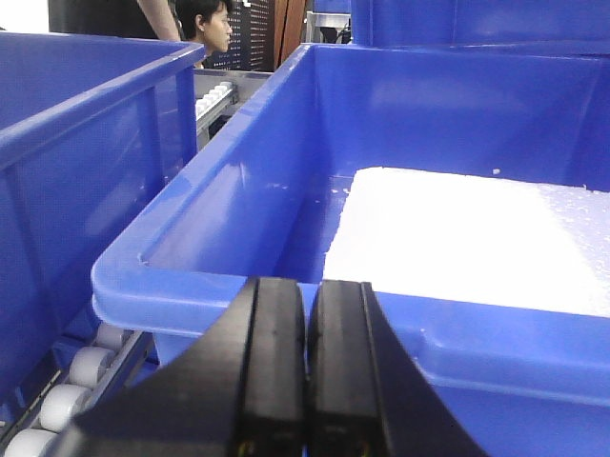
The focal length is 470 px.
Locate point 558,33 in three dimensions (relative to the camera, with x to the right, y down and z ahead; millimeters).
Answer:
(295, -194, 530)

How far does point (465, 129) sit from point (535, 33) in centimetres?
12.5

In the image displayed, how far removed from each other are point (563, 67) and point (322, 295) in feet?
1.79

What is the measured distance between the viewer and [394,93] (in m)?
0.57

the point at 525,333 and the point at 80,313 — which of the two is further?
the point at 80,313

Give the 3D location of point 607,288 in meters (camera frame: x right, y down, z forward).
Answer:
(0.204, 0.053, 0.307)

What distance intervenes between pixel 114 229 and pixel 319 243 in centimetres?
19.6

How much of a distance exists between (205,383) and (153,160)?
17.35 inches

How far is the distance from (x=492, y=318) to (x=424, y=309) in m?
0.02

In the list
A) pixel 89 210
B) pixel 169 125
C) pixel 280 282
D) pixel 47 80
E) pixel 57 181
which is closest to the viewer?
pixel 280 282

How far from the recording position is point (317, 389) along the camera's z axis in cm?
7.7

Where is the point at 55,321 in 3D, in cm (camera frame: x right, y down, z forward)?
(-17.6, 8.5, 35.2)

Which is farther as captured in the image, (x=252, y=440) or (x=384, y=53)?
(x=384, y=53)

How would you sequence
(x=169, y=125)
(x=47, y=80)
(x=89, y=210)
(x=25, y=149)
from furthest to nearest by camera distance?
(x=47, y=80), (x=169, y=125), (x=89, y=210), (x=25, y=149)

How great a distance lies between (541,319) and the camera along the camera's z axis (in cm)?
13.4

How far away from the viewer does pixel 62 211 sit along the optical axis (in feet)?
1.12

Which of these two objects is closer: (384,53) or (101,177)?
(101,177)

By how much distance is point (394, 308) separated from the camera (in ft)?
0.41

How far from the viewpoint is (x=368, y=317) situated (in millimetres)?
98

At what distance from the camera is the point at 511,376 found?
0.400 ft

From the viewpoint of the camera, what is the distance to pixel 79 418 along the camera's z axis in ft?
0.21

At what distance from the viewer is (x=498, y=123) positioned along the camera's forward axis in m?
0.57

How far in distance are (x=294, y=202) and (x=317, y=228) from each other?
37 mm
